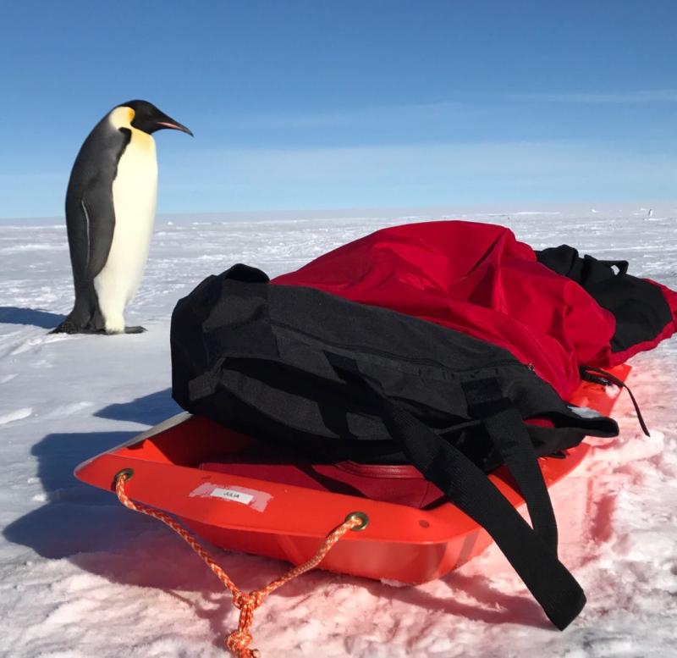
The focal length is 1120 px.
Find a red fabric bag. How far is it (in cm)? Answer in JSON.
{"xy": [473, 292], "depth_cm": 212.0}
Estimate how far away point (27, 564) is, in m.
1.735
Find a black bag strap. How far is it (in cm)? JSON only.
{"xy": [483, 500], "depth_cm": 150.0}
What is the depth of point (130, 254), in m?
4.634
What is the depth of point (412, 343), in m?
1.718
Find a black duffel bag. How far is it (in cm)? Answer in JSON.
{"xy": [384, 404], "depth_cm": 159.5}
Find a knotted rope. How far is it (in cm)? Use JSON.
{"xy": [240, 597], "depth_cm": 149.9}
